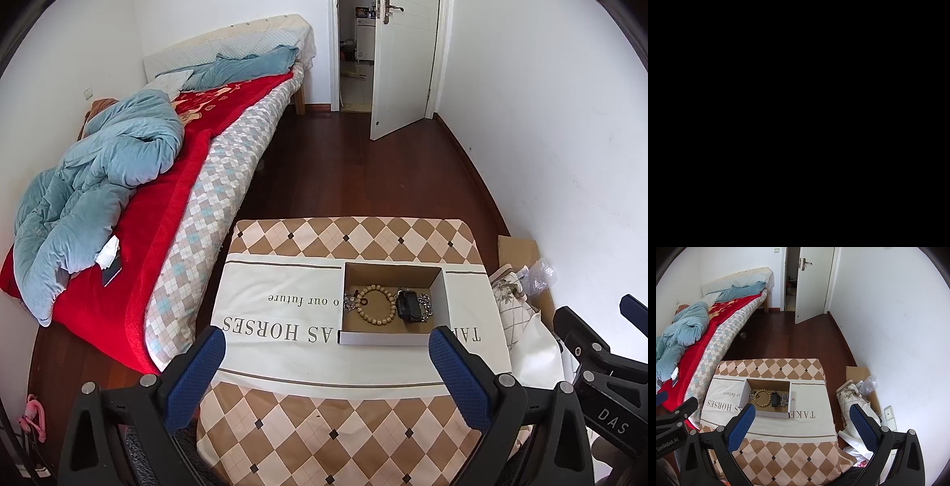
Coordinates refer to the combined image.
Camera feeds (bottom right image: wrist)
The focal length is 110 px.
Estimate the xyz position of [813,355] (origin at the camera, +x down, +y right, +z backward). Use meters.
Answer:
(-0.183, 0.132, -1.263)

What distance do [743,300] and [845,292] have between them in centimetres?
137.9

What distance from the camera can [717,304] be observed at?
1175mm

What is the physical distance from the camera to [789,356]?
4.026 feet

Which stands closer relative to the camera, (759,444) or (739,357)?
(759,444)

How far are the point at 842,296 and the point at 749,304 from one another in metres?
1.27

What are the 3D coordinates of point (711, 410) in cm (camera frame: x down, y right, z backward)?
(16.7, -39.4, -35.9)

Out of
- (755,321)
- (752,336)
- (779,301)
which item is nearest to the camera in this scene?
(752,336)

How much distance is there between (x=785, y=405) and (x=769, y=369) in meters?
0.20

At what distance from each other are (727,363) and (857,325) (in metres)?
1.22

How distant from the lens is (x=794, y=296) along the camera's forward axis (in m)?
2.81

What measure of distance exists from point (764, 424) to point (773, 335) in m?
1.31

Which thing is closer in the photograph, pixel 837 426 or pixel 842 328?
pixel 837 426

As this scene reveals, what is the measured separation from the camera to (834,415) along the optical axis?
845 mm

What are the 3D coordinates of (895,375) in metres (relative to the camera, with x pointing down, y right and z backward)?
(0.025, 0.621, -0.566)

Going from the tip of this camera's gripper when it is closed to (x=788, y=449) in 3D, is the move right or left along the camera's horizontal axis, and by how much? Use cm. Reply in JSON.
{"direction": "left", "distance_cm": 4.7}

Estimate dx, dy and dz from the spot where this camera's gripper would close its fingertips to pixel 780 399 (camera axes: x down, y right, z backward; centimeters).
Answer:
(7.1, -8.6, -30.8)

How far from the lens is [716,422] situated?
33.3 centimetres

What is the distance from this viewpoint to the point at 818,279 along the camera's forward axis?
51.51 inches

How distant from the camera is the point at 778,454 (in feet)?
1.00

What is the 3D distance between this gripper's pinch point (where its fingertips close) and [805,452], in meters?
0.30

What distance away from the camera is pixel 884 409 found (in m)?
0.64

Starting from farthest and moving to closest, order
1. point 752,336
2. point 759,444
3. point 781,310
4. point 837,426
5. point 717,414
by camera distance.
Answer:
point 781,310, point 752,336, point 837,426, point 717,414, point 759,444

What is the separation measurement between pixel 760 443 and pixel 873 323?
3.647 ft

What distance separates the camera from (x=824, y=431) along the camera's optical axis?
372mm

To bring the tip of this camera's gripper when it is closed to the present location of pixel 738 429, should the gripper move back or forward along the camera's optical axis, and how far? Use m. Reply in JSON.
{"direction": "back", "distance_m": 0.057}
